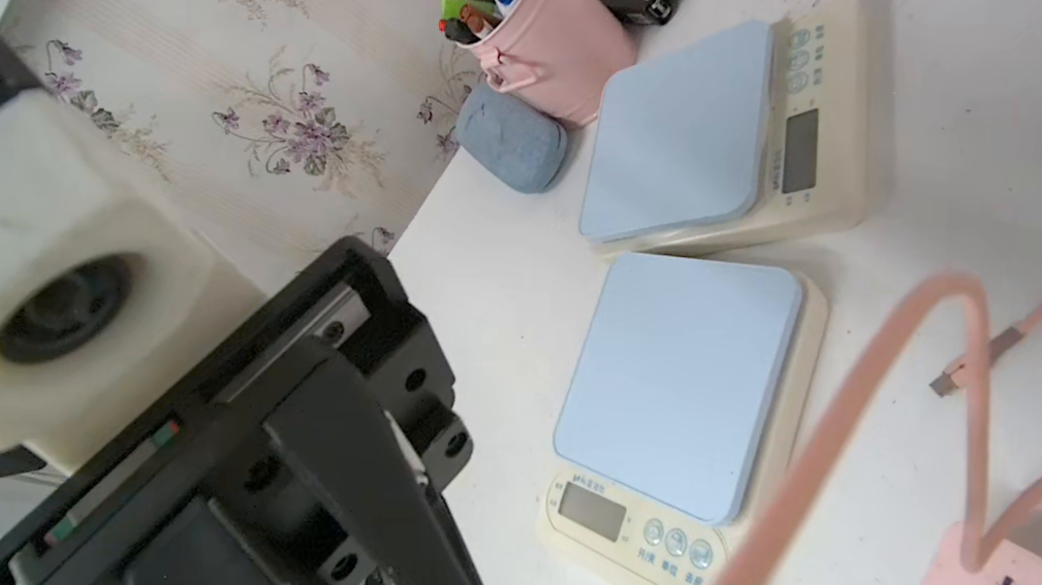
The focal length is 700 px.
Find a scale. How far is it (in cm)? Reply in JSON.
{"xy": [734, 124], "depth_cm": 40.5}
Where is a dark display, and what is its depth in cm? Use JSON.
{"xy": [803, 128], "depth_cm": 38.8}
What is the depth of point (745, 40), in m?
0.422
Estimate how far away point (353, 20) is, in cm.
66.9
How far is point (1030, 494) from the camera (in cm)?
27.2
